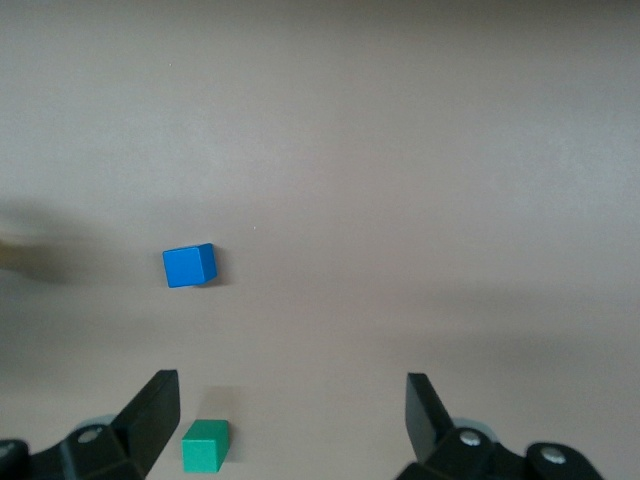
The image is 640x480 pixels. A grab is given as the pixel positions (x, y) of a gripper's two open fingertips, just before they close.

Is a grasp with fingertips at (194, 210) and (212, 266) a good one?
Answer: No

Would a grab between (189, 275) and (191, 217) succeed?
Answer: No

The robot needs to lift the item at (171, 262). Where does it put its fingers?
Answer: [[185, 235], [200, 291]]

